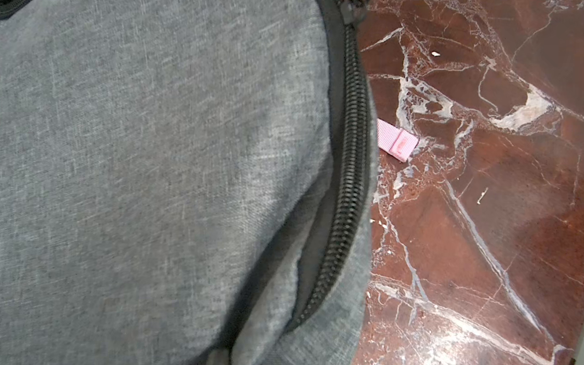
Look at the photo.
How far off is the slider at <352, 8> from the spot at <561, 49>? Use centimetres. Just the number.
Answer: 35.3
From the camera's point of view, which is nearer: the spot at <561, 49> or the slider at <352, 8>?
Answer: slider at <352, 8>
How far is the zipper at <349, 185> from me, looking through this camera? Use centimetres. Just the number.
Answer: 9.8
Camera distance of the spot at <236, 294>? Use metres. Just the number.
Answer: 0.094
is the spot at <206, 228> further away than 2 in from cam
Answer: yes
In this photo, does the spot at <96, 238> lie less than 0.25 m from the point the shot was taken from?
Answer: yes
